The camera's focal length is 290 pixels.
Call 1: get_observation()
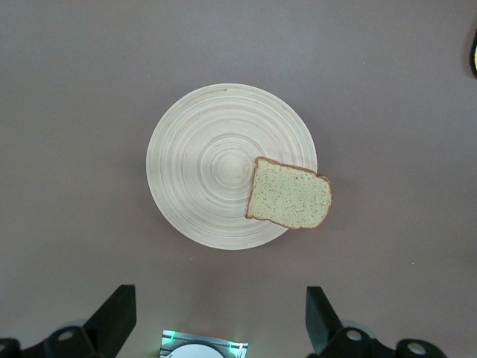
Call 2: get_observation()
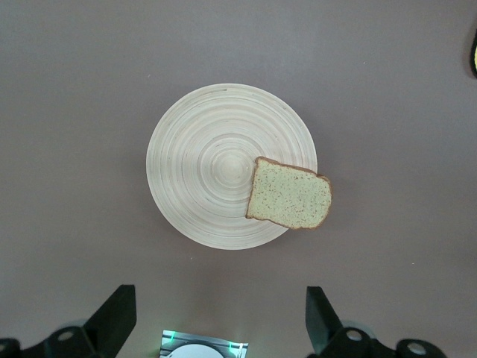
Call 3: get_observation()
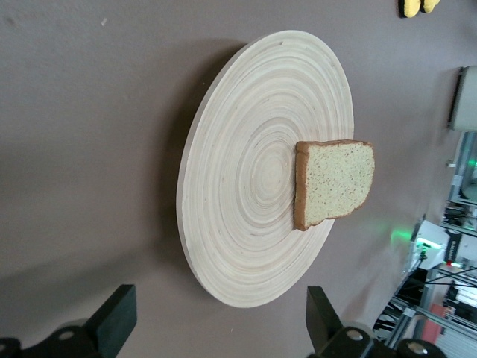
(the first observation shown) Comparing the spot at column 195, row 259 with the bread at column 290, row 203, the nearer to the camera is the bread at column 290, row 203.
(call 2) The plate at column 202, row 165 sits 53.7 cm from the camera.
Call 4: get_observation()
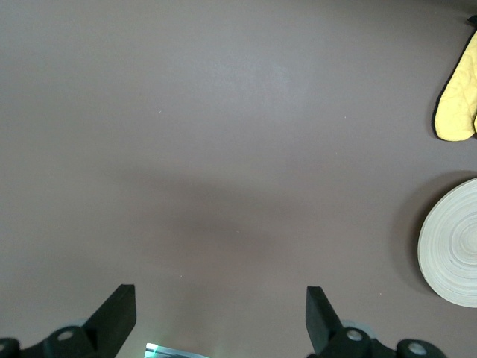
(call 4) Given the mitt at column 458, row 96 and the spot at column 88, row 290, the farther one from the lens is the spot at column 88, row 290.
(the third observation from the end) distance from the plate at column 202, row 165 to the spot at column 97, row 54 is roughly 26.1 cm
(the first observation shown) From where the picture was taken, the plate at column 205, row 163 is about 53.6 cm away.
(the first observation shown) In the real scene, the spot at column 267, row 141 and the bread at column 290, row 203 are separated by 11.7 cm, point to point.
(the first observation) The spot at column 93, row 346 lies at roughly 10.3 cm from the camera.
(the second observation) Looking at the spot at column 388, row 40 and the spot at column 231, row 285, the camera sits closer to the spot at column 388, row 40.
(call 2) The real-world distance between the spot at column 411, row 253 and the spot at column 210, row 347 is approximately 48.2 cm.
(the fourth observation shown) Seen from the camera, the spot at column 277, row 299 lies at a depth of 66.5 cm.
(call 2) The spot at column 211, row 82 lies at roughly 50.8 cm from the camera.
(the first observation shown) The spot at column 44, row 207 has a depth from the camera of 57.2 cm.
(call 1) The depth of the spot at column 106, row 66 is 49.9 cm.
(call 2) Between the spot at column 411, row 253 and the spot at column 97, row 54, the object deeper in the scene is the spot at column 411, row 253.
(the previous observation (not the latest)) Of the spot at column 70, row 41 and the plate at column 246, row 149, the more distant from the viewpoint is the plate at column 246, row 149.
